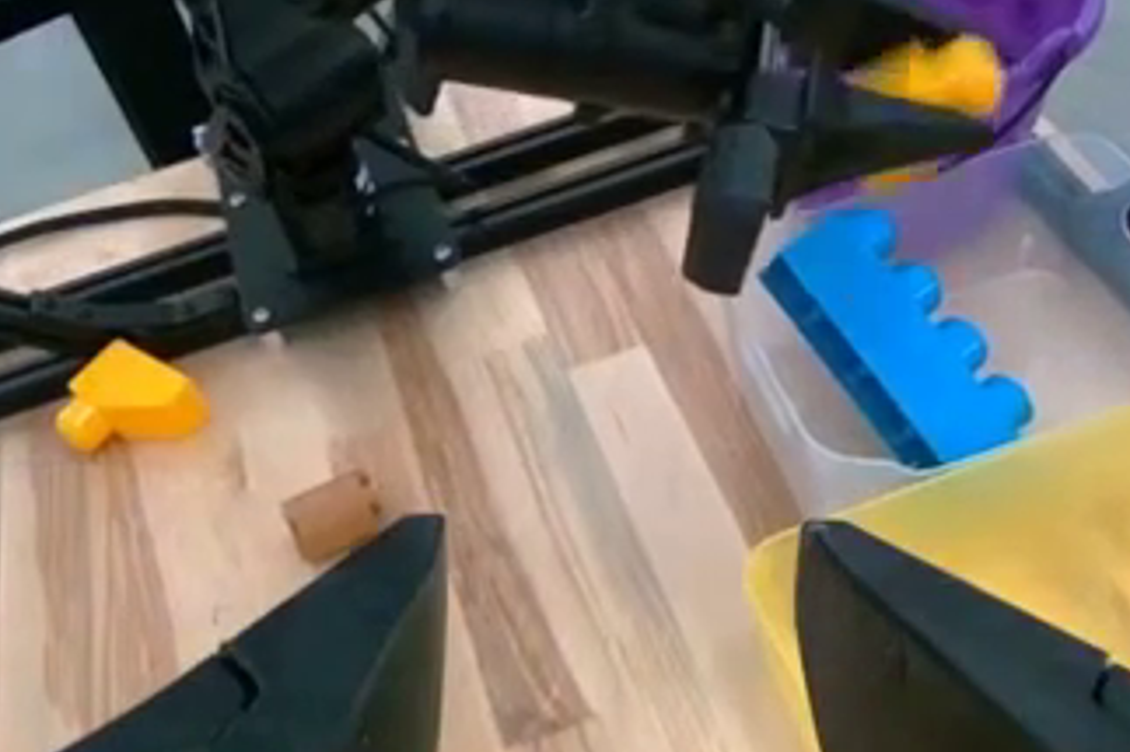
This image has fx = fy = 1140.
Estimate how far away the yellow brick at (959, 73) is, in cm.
40.2
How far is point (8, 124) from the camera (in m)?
2.206
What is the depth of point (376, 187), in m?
0.655
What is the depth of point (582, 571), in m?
0.522
